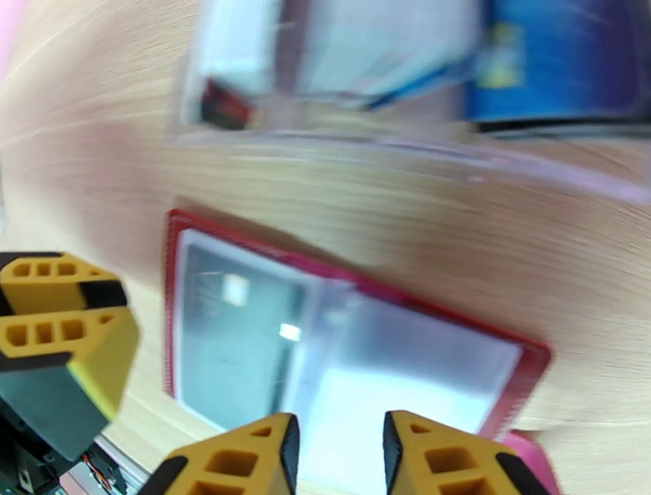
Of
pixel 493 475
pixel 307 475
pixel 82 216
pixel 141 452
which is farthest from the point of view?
pixel 141 452

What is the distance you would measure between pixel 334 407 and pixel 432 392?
3.8 centimetres

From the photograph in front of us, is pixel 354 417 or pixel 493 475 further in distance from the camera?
pixel 354 417

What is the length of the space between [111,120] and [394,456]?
7.74 inches

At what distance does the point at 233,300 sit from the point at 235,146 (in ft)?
0.190

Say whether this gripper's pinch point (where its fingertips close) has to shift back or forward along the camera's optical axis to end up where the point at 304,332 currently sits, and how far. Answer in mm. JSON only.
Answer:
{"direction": "forward", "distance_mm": 27}

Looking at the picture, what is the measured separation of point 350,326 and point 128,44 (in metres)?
0.183

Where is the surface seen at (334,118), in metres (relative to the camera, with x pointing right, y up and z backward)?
(-0.001, 0.045, -0.107)

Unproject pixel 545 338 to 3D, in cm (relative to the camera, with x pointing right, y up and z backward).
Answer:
(7.2, -2.8, -9.9)

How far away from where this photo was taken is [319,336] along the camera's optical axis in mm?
116

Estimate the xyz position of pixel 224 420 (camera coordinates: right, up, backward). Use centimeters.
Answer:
(-5.4, -7.9, -14.4)

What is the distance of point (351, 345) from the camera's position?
0.113 metres

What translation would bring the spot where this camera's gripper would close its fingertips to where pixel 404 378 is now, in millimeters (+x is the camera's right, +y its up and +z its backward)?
(21, 7, -20)

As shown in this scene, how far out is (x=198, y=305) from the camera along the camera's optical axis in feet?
0.432

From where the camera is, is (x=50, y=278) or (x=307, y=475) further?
(x=307, y=475)

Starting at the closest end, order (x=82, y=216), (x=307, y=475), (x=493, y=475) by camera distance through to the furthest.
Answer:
1. (x=493, y=475)
2. (x=307, y=475)
3. (x=82, y=216)

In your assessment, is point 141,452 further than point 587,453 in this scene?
Yes

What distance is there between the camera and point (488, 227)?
9.9cm

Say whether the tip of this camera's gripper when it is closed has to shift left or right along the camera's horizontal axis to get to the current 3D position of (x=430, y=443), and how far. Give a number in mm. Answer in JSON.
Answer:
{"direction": "right", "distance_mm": 19}

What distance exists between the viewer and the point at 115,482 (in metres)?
0.251

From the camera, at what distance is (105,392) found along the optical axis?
3.48 inches

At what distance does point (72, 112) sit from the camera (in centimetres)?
15.6

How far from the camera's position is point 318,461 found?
0.138 metres

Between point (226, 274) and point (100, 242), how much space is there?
0.347 ft

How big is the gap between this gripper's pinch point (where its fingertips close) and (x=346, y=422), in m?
0.037

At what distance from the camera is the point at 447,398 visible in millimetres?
107

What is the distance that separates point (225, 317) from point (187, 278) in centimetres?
2.3
